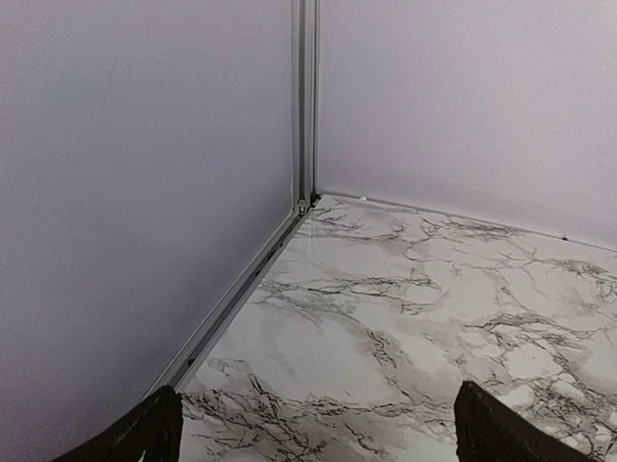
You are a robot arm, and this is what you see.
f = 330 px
Which is closest to the camera between the spot at pixel 293,229 and the spot at pixel 100,438?
spot at pixel 100,438
How far is the spot at pixel 293,229 located from the spot at pixel 323,346 in cm? No need to be exact. Number only.
20
Guess how far the spot at pixel 323,346 is from the lens. Give it in cm. No need to be exact. Number only.
25
The spot at pixel 50,403 and the spot at pixel 192,249: which of them is farther from the lens?
spot at pixel 192,249
Can you tell me which is farther away, the spot at pixel 234,219 or the spot at pixel 154,221?
spot at pixel 234,219
